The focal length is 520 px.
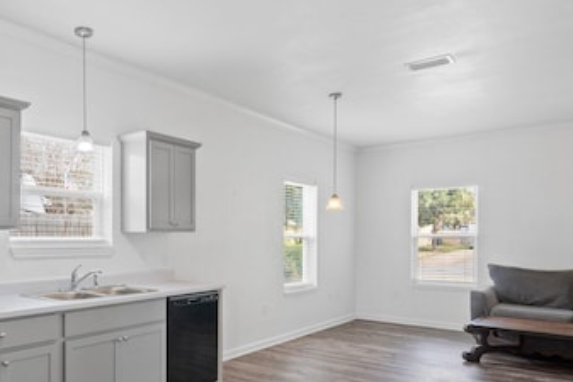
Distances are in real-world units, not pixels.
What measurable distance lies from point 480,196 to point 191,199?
452 centimetres

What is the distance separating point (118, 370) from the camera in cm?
326

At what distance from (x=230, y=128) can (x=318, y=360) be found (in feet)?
8.63

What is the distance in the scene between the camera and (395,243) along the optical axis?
26.4 feet

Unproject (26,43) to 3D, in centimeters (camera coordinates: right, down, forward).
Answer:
(-183, -104, 353)

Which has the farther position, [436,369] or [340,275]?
[340,275]

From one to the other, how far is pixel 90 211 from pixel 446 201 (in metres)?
5.35

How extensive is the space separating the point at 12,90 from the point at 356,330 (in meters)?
5.46

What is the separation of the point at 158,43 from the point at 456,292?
5.53 meters

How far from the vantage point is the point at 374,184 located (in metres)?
8.28

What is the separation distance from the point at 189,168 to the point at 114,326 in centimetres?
175

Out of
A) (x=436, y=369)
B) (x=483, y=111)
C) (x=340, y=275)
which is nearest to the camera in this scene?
(x=436, y=369)

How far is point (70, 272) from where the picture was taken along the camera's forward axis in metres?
3.68

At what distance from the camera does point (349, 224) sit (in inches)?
323

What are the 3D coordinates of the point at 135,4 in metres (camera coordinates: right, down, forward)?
(-0.95, -1.16, 3.24)

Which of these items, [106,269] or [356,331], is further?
[356,331]

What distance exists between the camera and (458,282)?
761 centimetres

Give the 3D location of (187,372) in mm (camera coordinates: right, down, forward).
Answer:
(-768, 1419, 3890)

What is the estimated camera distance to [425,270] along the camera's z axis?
25.7 ft

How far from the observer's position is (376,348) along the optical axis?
20.0ft

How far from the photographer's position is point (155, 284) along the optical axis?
4.27m

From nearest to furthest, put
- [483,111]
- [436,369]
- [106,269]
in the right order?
[106,269] < [436,369] < [483,111]

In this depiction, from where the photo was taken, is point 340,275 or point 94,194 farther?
point 340,275
